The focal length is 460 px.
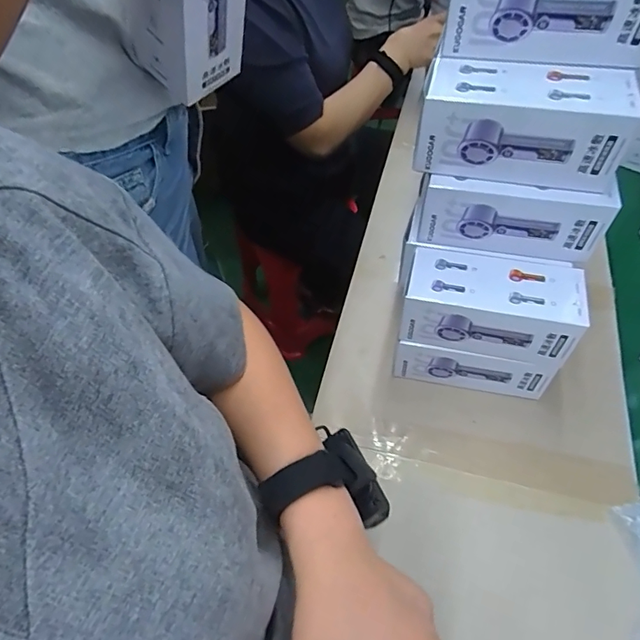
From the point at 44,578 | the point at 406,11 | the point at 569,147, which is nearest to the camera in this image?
the point at 44,578

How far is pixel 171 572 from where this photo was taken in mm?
164

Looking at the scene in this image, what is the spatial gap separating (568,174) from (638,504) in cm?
31.5

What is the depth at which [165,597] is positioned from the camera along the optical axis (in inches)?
6.35

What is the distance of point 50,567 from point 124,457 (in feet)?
0.127

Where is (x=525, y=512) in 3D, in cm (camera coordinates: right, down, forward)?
(20.3, 19.0, 44.4)

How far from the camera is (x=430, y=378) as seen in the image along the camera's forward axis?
52.8cm

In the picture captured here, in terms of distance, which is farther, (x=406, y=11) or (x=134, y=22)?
(x=406, y=11)

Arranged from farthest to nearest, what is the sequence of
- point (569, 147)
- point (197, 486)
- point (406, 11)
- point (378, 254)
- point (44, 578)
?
point (406, 11) → point (378, 254) → point (569, 147) → point (197, 486) → point (44, 578)

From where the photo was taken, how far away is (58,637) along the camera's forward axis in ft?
0.465

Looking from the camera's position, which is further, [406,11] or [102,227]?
[406,11]

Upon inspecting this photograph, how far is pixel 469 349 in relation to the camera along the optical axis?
47.0cm

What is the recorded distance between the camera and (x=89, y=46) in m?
0.403

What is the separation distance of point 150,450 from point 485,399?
434mm

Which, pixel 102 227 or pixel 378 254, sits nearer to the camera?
pixel 102 227

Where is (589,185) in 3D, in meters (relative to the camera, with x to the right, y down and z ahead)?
(0.231, -0.115, 0.393)

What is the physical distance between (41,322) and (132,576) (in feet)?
0.306

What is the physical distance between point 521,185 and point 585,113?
0.072 metres

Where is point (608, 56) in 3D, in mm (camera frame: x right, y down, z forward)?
(235, -214, 375)

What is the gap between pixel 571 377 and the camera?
51.8cm

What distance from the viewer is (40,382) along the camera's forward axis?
15.8 centimetres

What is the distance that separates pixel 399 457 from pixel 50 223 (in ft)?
1.349

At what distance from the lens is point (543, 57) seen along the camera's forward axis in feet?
1.261
